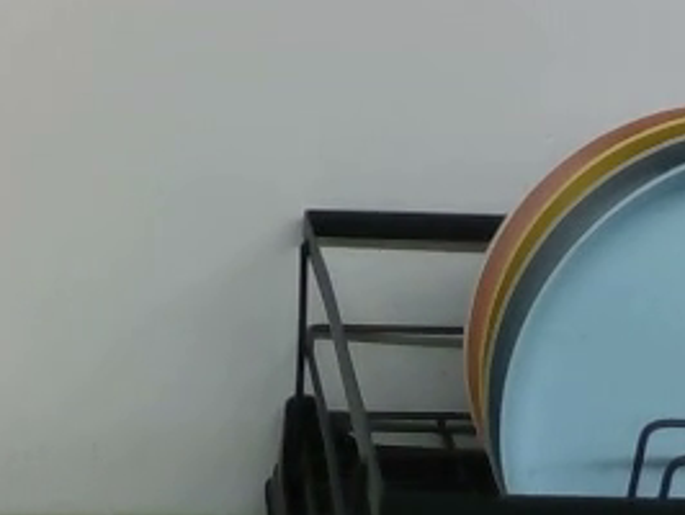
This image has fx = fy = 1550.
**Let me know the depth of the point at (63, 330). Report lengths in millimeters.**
Around 698 millimeters.

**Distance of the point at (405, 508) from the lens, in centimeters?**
Around 42.4 centimeters.

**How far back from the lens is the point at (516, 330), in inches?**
Around 21.3 inches.

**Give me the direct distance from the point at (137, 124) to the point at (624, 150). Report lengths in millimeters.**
Around 220 millimeters.

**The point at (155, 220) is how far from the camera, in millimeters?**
Around 684 millimeters.

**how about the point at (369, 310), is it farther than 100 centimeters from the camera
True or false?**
False.

